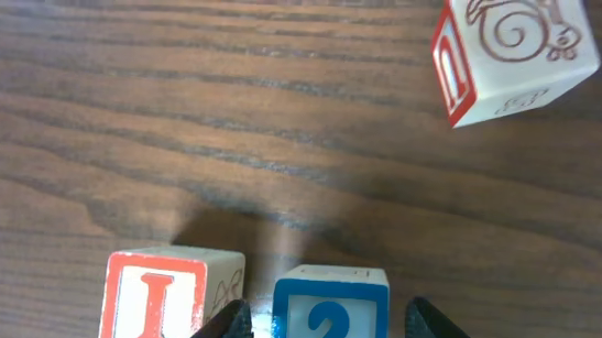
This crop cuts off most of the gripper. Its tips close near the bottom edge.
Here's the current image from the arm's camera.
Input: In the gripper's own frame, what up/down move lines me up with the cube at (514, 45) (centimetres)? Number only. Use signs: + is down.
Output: -7
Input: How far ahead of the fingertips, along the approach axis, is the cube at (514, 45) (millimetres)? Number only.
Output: 26
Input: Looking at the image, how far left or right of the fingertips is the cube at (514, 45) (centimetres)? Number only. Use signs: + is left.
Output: -5
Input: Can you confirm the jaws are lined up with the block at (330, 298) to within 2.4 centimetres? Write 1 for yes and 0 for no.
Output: 1
